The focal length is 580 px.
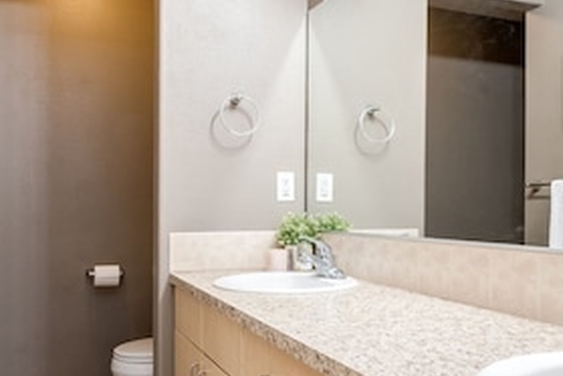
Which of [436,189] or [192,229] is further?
[192,229]

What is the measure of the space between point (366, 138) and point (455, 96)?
1.55 ft

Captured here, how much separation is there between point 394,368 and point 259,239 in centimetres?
143

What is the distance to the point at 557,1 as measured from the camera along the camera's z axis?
49.7 inches

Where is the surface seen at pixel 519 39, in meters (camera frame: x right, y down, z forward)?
(0.57, -0.35, 1.37)

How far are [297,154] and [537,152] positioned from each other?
1.17 metres

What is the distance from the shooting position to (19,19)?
9.35 feet

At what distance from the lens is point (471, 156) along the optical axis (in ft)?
5.08

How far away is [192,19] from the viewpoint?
7.23ft

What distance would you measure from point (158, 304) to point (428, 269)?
1034 mm

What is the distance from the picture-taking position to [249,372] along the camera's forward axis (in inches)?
52.8

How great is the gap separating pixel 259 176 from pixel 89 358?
139cm

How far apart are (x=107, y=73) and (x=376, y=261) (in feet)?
5.98

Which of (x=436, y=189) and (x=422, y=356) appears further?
(x=436, y=189)

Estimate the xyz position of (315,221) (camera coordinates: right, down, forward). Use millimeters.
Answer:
(137, 133, 2203)

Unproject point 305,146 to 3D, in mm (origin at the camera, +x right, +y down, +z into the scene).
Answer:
(105, -163, 2363)

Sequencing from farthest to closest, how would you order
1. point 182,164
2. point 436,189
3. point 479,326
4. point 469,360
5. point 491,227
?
point 182,164
point 436,189
point 491,227
point 479,326
point 469,360

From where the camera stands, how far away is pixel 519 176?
4.43 ft

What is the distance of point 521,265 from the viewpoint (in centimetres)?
128

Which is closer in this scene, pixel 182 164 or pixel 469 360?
pixel 469 360

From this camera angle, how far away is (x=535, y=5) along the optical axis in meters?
1.32

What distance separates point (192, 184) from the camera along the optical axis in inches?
85.8

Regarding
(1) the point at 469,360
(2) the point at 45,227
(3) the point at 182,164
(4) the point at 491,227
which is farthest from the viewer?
(2) the point at 45,227
